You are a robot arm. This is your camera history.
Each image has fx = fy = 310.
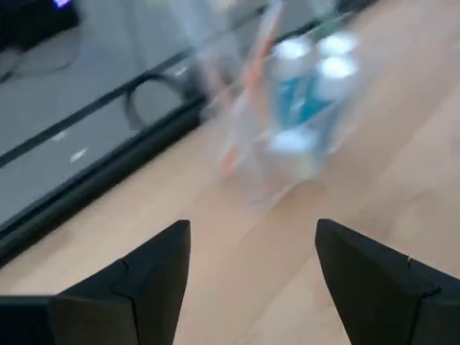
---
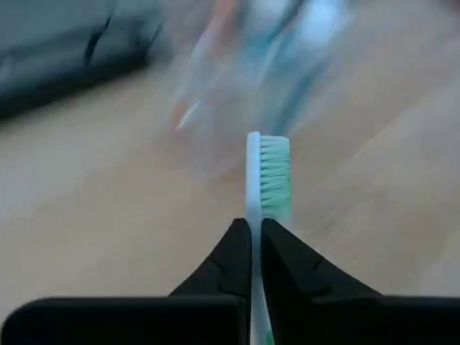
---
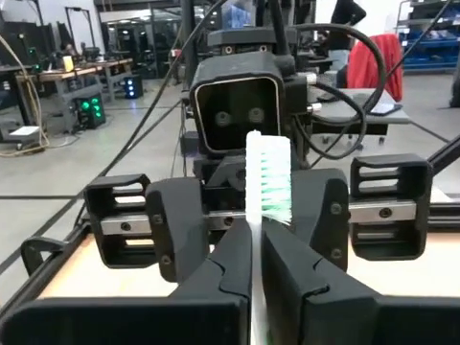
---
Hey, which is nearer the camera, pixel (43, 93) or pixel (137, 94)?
Pixel (43, 93)

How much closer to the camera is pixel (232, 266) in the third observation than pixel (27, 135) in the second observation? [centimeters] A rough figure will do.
13 cm

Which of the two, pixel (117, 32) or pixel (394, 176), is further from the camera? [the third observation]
Pixel (117, 32)

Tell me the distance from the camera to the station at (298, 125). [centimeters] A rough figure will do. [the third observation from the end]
24 cm

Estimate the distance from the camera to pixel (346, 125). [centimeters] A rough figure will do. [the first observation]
31 cm

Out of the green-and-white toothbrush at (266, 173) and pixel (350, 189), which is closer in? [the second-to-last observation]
The green-and-white toothbrush at (266, 173)

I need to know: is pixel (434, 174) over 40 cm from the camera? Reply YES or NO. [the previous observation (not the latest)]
NO

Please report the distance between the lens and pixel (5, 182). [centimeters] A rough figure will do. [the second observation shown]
18 cm

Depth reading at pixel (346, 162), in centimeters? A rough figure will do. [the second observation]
25 cm

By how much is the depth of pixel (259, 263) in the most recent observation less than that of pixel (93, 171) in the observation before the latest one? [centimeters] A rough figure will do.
11 cm

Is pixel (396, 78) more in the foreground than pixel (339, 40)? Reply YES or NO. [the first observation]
NO

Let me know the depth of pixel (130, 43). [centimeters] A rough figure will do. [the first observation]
188 cm

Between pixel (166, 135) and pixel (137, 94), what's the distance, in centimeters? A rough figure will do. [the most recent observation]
243 cm

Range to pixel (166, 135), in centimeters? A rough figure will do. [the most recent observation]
402 cm

